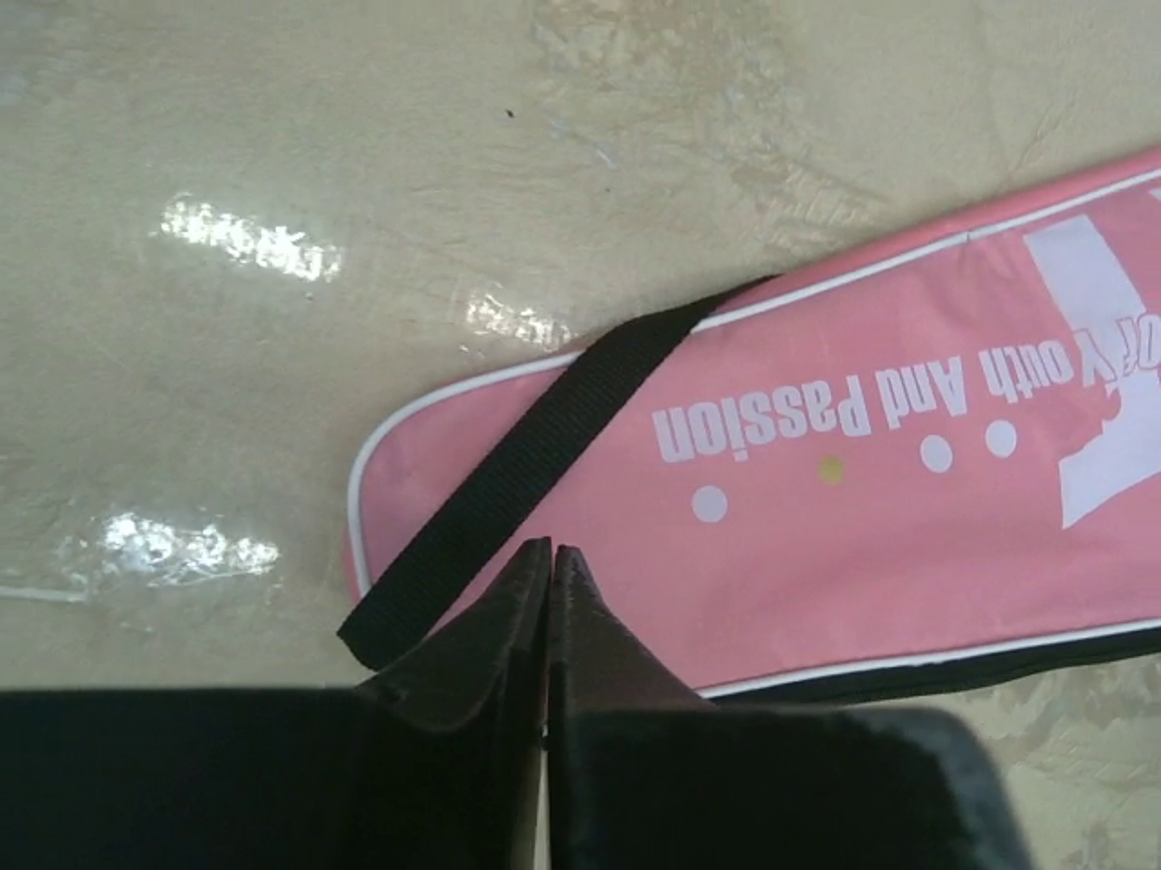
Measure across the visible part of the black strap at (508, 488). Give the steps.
Real size ~ 13.7 cm
Edge pixels: (351, 649), (689, 303)
Size in the image = sqrt((689 - 351)**2 + (649 - 303)**2) = 484 px
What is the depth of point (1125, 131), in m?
0.273
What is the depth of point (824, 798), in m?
0.031
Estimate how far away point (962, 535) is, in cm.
23.0
